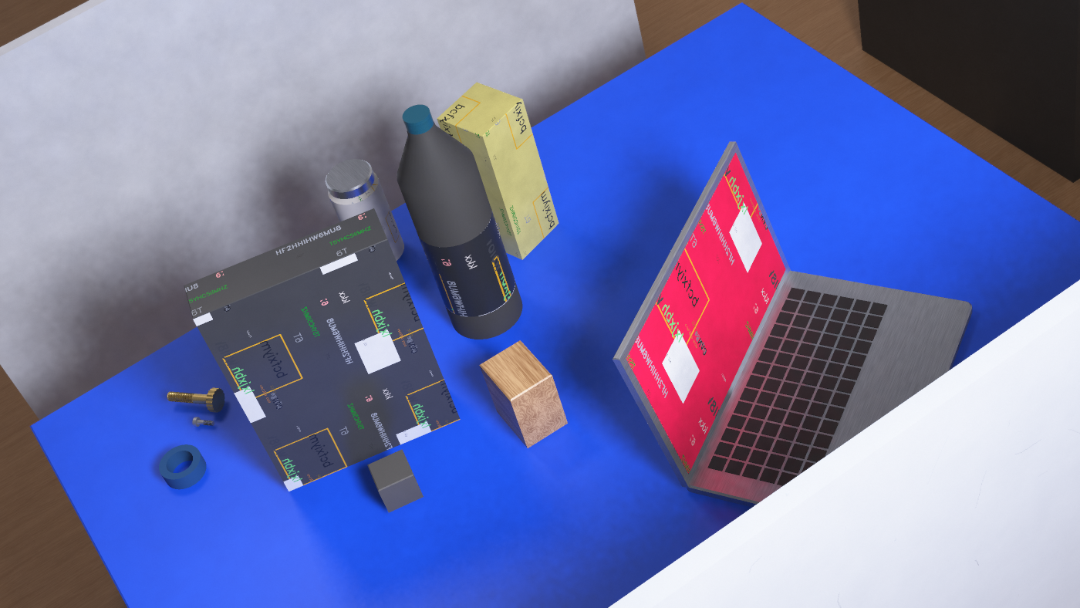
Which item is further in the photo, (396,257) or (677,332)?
(396,257)

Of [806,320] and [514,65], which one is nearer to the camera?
[806,320]

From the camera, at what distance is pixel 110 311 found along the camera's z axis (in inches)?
90.51

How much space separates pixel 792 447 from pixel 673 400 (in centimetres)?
14.0

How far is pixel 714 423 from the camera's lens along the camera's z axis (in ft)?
5.462

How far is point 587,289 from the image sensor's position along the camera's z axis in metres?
1.866

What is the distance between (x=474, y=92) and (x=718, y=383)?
0.458 m

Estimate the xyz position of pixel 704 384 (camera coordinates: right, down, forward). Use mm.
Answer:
(172, 84, 1644)

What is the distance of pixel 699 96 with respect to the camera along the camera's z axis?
2.063m

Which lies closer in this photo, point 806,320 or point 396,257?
point 806,320

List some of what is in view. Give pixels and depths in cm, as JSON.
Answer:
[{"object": "bottle", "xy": [457, 229], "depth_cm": 172.1}, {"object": "box", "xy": [324, 349], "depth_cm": 163.3}]

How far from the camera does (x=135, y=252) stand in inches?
89.26

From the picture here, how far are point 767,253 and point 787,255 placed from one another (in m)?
0.089

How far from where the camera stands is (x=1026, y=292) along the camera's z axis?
1.715m

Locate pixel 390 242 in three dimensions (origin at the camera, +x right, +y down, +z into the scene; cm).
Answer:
(-18.5, -7.6, 194.4)

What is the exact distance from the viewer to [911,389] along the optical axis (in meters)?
1.645

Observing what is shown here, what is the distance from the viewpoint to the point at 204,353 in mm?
1935

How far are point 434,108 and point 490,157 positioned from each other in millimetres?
640
